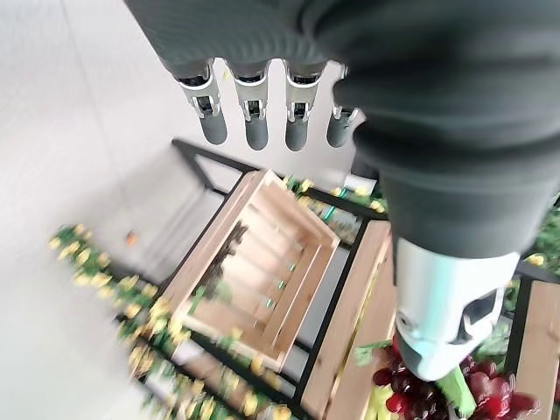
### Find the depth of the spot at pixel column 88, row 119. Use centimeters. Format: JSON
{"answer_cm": 82}

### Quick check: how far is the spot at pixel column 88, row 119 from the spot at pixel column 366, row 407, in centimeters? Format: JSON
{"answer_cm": 104}

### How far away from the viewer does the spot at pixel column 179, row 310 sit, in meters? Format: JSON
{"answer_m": 0.70}

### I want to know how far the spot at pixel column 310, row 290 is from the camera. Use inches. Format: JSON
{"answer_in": 40}

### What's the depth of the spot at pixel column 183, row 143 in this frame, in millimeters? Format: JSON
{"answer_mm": 1143}

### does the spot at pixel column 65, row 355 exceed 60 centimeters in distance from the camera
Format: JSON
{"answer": true}

